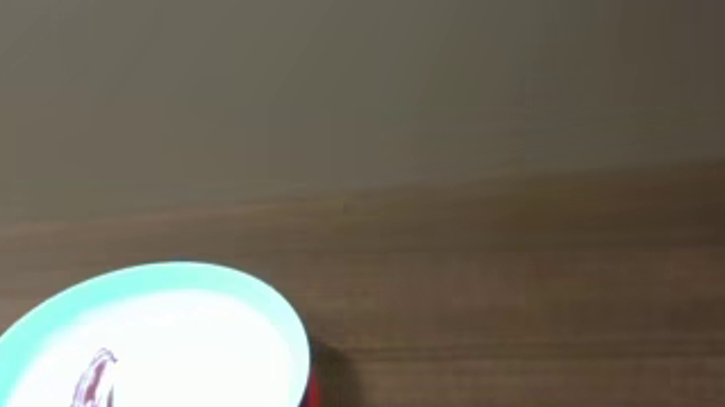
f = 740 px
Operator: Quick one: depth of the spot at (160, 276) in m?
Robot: 0.442
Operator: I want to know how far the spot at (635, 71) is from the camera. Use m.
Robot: 0.601
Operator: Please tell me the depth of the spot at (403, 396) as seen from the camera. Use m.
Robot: 0.393
